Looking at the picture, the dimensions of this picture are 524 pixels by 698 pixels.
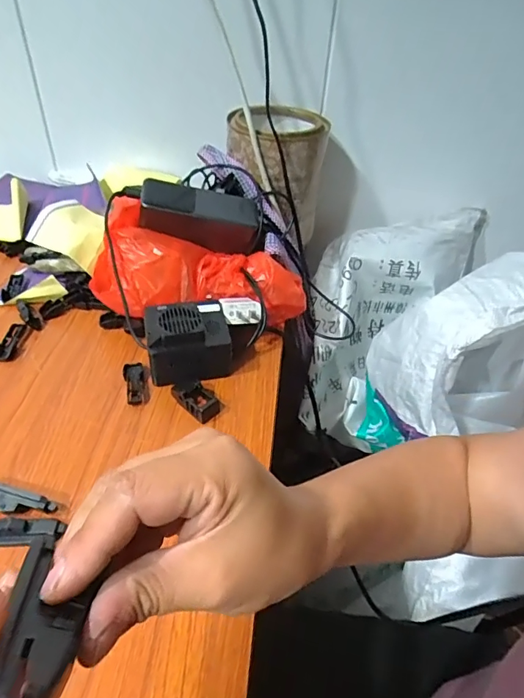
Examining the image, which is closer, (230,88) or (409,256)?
(230,88)

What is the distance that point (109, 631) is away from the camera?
0.481ft

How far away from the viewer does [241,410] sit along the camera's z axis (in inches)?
16.46

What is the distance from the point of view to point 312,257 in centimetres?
77.3

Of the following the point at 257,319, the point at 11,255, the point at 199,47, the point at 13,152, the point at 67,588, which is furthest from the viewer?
the point at 13,152

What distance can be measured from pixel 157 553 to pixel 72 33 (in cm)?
71.3

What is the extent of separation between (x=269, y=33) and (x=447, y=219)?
0.368m

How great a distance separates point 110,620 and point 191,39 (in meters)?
0.581

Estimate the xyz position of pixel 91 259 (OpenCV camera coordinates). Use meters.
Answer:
(-0.188, -0.098, 0.505)

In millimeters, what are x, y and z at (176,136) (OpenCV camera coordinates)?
(-131, -324, 699)

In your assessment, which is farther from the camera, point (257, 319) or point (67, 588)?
point (257, 319)

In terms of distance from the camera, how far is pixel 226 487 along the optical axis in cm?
16.5

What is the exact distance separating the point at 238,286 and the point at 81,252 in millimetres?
175

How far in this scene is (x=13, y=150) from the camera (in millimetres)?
717

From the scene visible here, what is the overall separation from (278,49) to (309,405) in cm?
45.8

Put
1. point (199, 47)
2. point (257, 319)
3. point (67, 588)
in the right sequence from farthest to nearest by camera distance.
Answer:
point (199, 47)
point (257, 319)
point (67, 588)

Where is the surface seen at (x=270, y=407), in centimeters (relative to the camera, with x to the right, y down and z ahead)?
(0.8, 5.4, 42.8)

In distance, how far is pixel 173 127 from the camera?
2.246 feet

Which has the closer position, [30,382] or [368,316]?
[30,382]

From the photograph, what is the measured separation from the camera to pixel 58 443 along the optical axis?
38.5 centimetres

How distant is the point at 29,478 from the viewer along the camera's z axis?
0.361 meters

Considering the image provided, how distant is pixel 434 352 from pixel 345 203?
0.318m

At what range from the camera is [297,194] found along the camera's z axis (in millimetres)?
594
